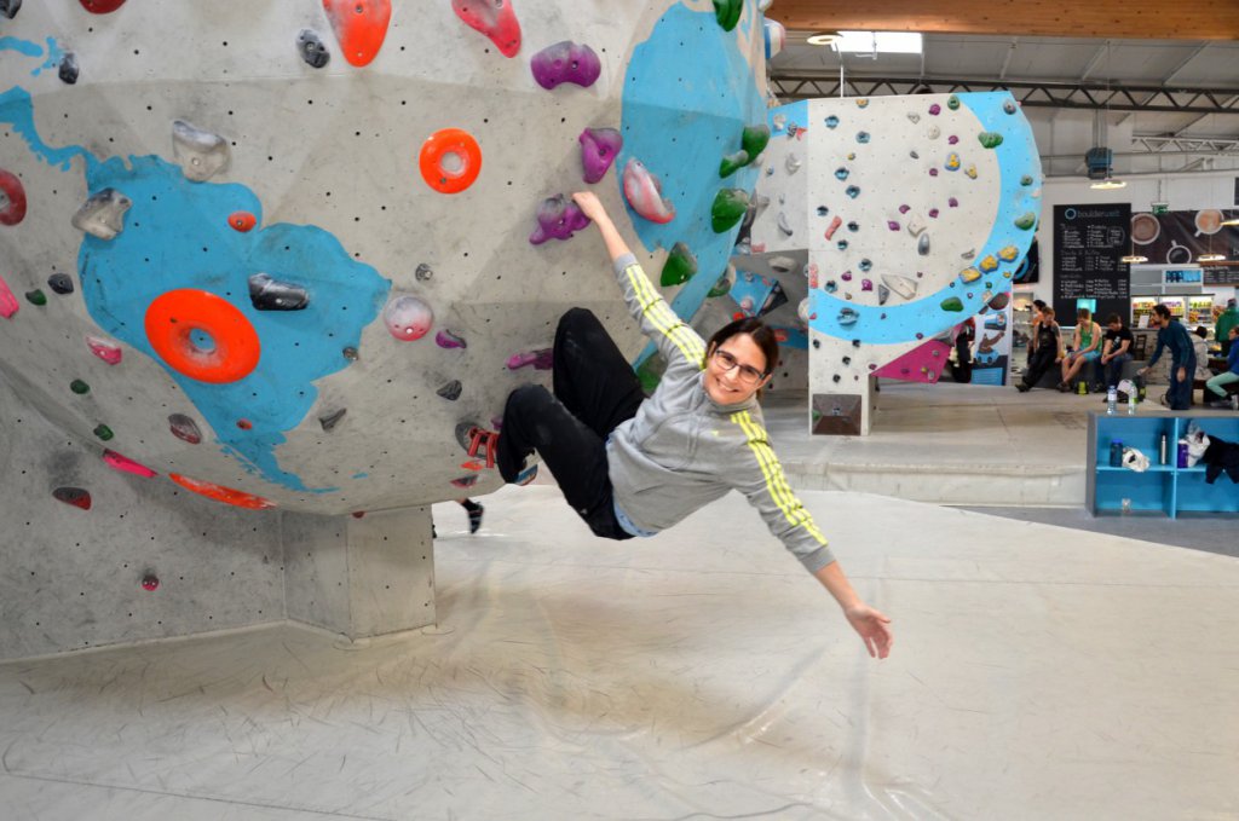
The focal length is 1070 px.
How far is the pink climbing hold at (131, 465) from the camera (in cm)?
368.4
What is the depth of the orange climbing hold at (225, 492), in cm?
365.2
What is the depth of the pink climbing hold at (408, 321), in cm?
280.7
